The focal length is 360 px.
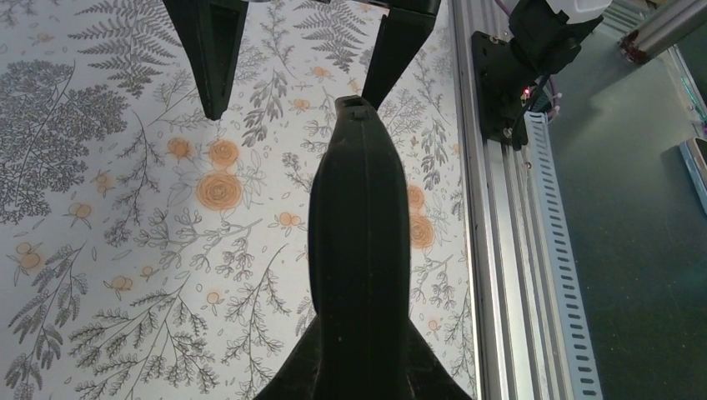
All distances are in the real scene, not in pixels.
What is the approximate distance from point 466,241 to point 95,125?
0.381 metres

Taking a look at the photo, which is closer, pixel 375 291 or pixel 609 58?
pixel 375 291

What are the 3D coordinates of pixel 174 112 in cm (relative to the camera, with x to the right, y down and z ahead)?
(-17.4, -8.4, 34.6)

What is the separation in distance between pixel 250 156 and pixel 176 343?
176 mm

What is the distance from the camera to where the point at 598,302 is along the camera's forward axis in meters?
0.426

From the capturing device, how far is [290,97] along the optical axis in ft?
1.312

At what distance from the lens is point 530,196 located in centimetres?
46.2

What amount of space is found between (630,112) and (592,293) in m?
0.392

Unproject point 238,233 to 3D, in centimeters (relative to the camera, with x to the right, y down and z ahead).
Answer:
(-10.4, 3.1, 32.0)

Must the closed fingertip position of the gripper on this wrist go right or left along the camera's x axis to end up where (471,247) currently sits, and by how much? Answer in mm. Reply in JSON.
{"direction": "right", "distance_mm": 128}

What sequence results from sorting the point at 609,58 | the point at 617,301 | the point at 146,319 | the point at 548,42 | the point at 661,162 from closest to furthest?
1. the point at 146,319
2. the point at 548,42
3. the point at 617,301
4. the point at 661,162
5. the point at 609,58

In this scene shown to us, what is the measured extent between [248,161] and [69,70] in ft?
0.586

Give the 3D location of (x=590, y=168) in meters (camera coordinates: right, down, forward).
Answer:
(0.346, -0.044, 0.526)

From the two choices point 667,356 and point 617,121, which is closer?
point 667,356

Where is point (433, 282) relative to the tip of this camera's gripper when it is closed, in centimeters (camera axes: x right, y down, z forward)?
(7.8, 5.0, 27.3)

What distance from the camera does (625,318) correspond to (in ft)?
1.411

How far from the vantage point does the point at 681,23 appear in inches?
25.00

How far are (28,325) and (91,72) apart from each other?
224 millimetres

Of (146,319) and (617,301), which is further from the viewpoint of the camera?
(617,301)

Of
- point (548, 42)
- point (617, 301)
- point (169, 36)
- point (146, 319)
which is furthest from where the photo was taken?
point (617, 301)

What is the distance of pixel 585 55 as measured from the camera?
66.0cm

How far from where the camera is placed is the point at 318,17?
1.532ft

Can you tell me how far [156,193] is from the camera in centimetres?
31.0

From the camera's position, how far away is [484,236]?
412mm

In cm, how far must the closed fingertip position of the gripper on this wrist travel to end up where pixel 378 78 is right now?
11.9

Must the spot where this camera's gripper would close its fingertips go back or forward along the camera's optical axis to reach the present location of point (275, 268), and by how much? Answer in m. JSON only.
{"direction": "forward", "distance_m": 0.224}

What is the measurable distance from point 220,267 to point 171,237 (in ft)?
0.155
